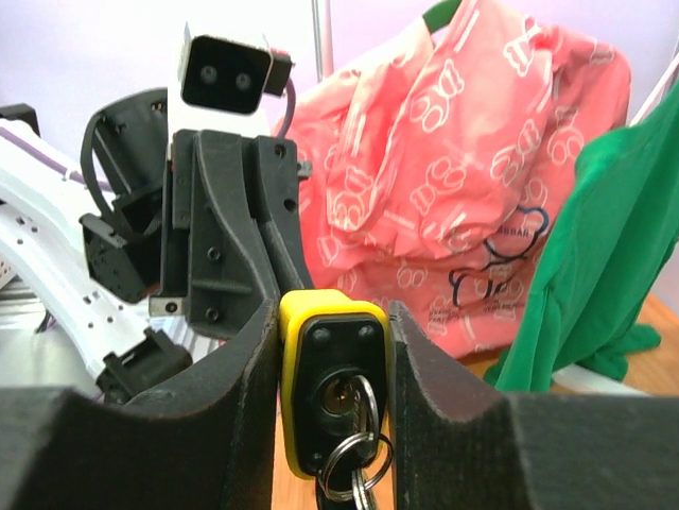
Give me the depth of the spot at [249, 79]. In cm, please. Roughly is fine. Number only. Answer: 24
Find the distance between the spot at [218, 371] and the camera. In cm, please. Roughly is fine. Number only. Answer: 9
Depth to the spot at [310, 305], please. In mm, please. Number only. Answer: 123
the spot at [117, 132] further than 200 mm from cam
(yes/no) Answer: yes
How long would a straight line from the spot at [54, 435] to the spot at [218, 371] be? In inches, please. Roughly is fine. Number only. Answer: 2
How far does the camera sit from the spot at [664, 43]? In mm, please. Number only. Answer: 647
